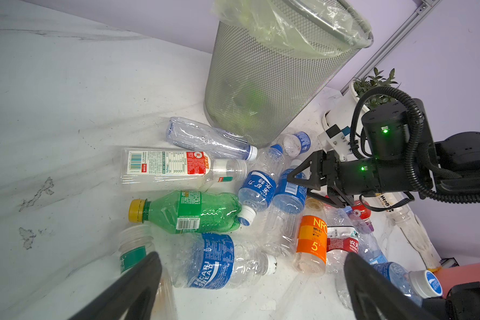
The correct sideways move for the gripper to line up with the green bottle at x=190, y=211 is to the left.
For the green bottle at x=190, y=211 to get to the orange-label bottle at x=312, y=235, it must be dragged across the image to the right.
